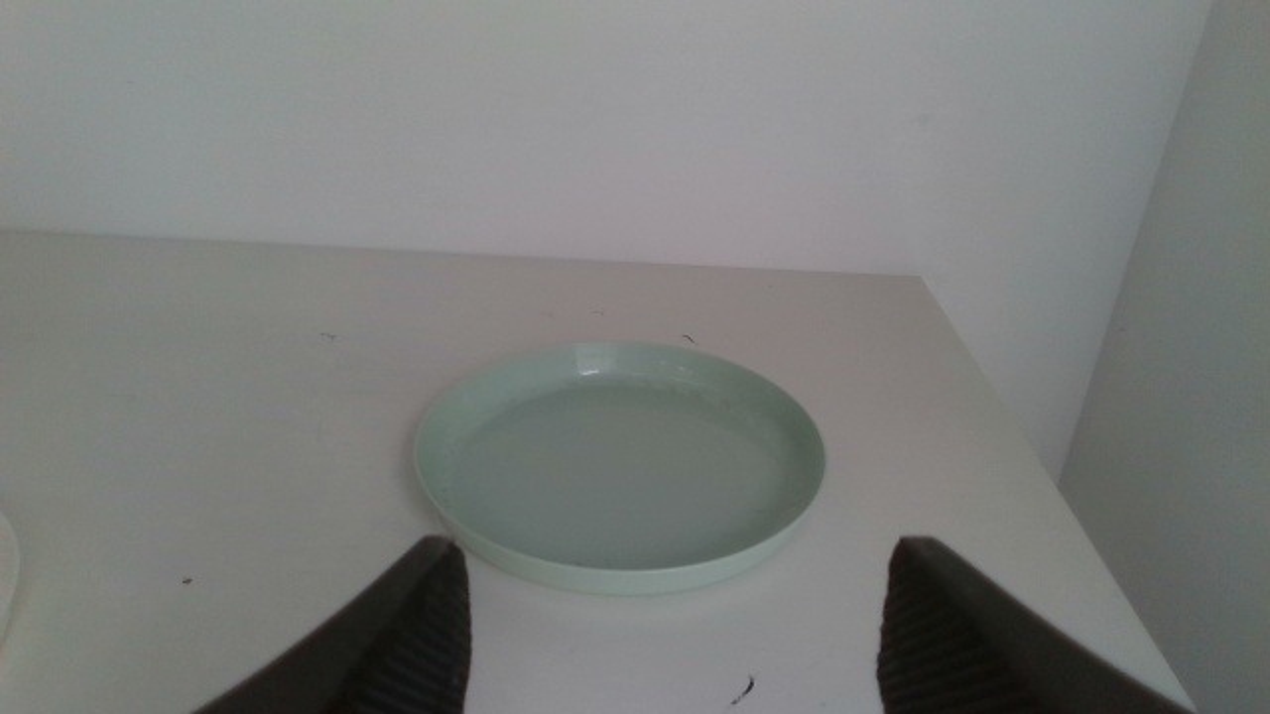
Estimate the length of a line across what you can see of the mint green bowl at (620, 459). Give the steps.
Physical size ≈ 18.0 cm
Edges: (417, 469), (822, 469)
Apparent size = 822 - 417 = 405 px
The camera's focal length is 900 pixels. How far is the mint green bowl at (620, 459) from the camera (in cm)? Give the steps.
Distance = focal length · physical size / apparent size = 900 · 18.0 / 405 = 40.0 cm
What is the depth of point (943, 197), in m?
0.627
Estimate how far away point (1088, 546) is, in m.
0.387
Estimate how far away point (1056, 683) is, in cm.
8.0
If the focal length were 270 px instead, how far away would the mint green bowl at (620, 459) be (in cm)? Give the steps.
Distance = focal length · physical size / apparent size = 270 · 18.0 / 405 = 12.0 cm
